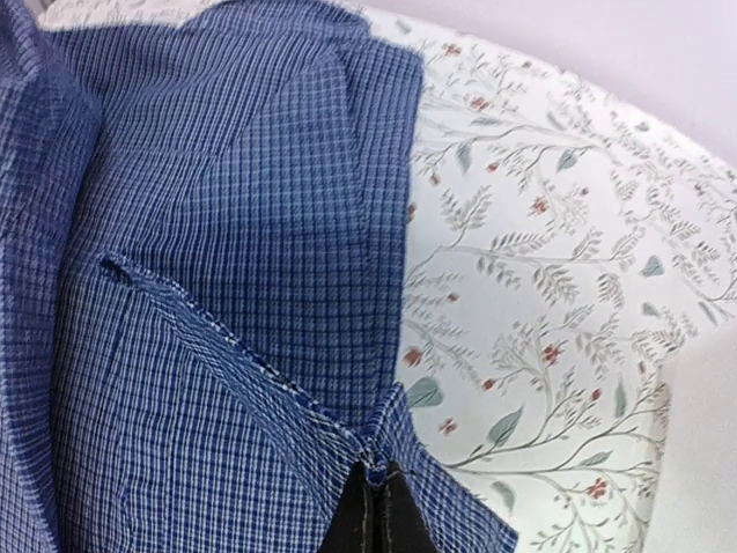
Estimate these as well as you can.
farther target (the spot at pixel <318, 300>, the spot at pixel <159, 95>): the spot at pixel <159, 95>
depth at the spot at pixel <344, 31>: 0.313 meters
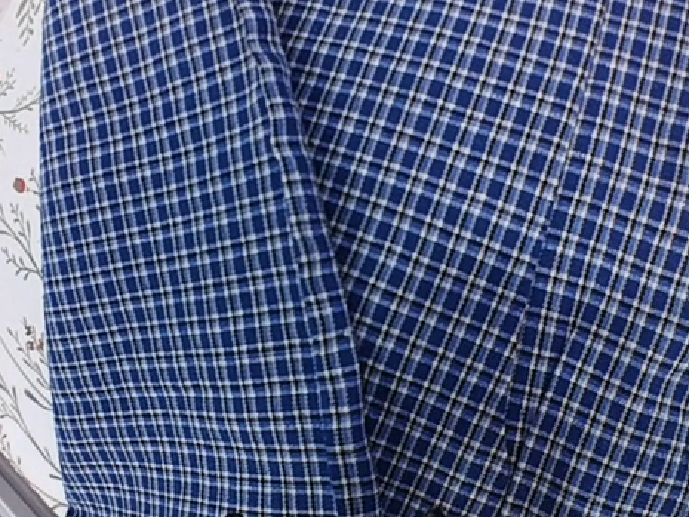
farther target (the spot at pixel <532, 409>, the spot at pixel <184, 341>): the spot at pixel <184, 341>
depth at the spot at pixel <594, 307>: 0.105 meters
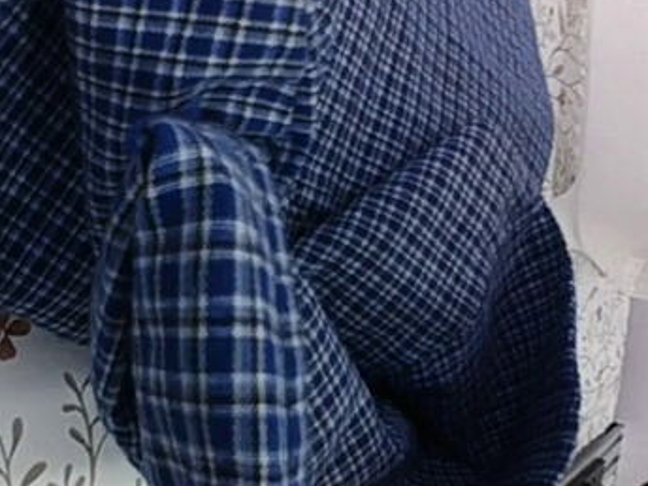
farther target (the spot at pixel <172, 159>, the spot at pixel <245, 106>): the spot at pixel <245, 106>
depth at the spot at pixel <211, 64>: 0.111 meters
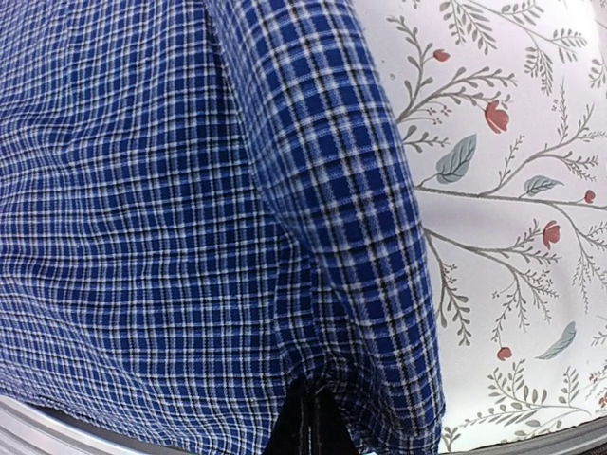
depth at the spot at pixel <469, 136>: 0.108 meters
